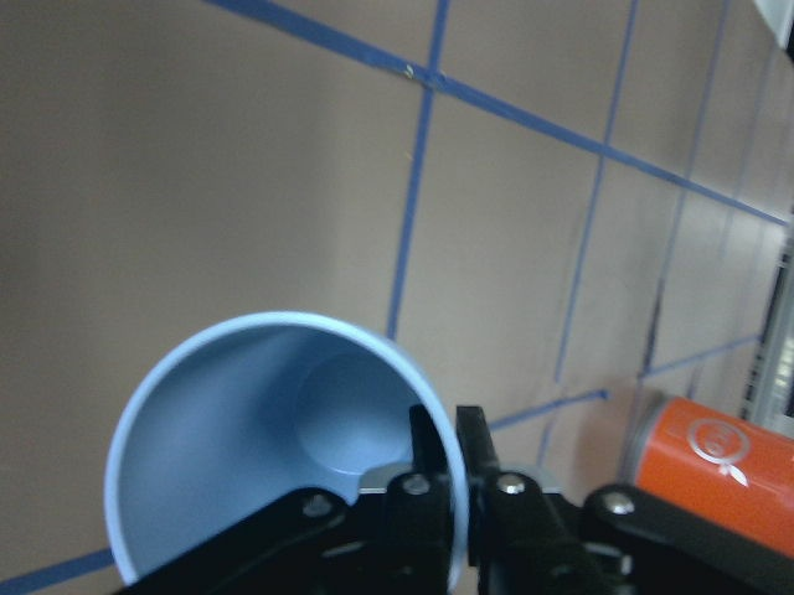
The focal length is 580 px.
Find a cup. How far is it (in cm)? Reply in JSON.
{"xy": [274, 403], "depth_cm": 19.2}
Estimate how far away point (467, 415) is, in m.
0.15
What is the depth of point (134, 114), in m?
0.21
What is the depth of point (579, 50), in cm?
46.3
